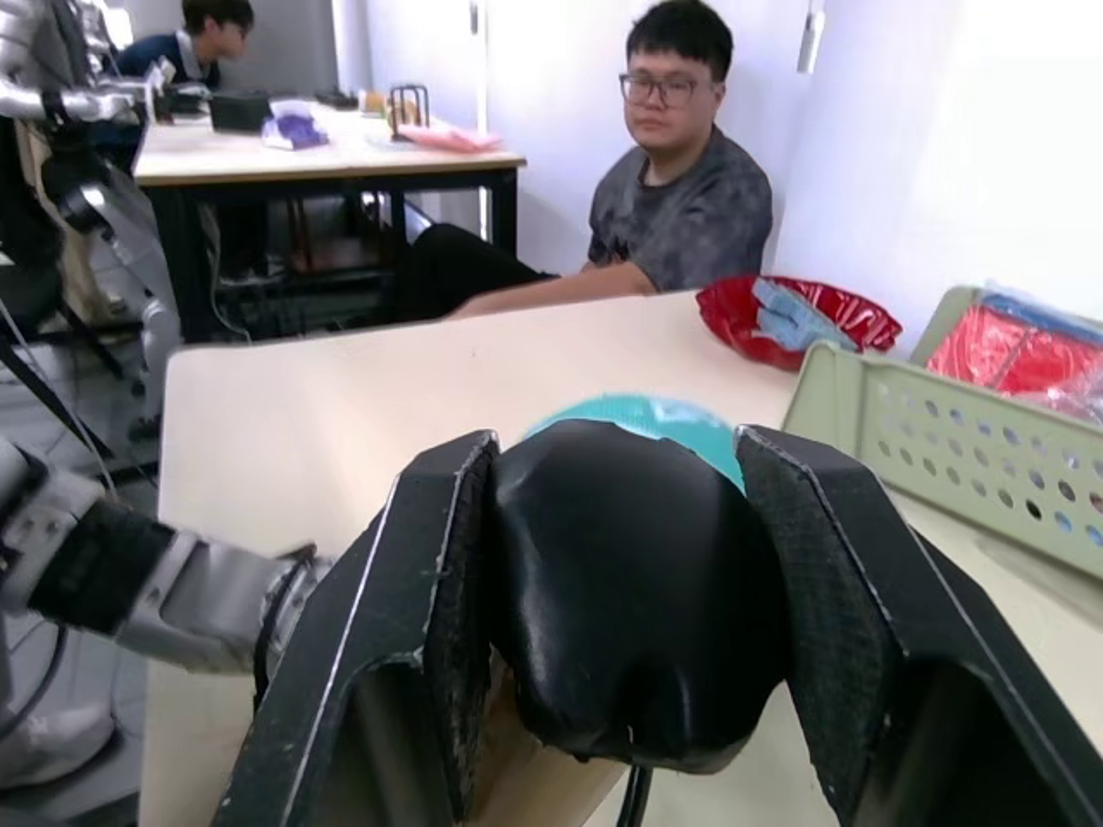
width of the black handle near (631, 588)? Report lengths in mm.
34 mm, roughly.
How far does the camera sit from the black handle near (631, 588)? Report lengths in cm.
About 7.1 cm.
